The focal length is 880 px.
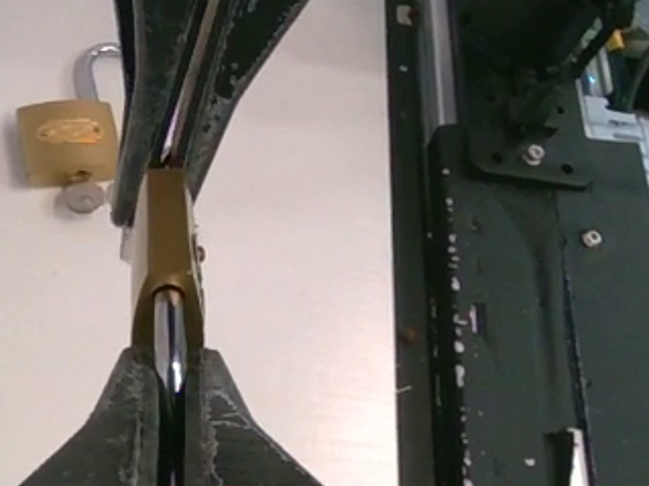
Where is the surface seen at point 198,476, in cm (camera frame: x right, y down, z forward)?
(-1.3, 2.4, 9.0)

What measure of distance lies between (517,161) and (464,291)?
8.4 cm

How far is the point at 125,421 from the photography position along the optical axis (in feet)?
0.345

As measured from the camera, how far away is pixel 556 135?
0.505 m

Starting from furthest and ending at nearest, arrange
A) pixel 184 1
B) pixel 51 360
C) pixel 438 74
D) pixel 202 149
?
1. pixel 438 74
2. pixel 51 360
3. pixel 202 149
4. pixel 184 1

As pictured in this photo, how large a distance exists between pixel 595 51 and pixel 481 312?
170mm

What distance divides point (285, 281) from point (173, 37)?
0.276 metres

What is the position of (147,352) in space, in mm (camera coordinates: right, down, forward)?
(-29, 18, 138)

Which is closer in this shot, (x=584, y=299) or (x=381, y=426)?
(x=381, y=426)

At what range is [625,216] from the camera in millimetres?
497

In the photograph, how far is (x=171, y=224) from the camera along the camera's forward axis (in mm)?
150

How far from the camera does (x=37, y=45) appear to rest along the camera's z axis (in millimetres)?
451

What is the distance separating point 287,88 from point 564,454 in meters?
0.232

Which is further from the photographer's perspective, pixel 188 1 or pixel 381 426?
pixel 381 426

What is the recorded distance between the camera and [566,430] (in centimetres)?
42.7

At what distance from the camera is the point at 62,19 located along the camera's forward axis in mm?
464

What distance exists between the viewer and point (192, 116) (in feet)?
0.548

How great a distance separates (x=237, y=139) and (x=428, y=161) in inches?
4.19

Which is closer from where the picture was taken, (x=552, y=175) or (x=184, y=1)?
(x=184, y=1)

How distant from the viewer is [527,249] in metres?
0.470

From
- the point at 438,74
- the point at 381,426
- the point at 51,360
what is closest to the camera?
the point at 51,360

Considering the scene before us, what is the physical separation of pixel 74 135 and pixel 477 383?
22.5 centimetres

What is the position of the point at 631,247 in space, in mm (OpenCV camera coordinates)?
(158, 2, 488)
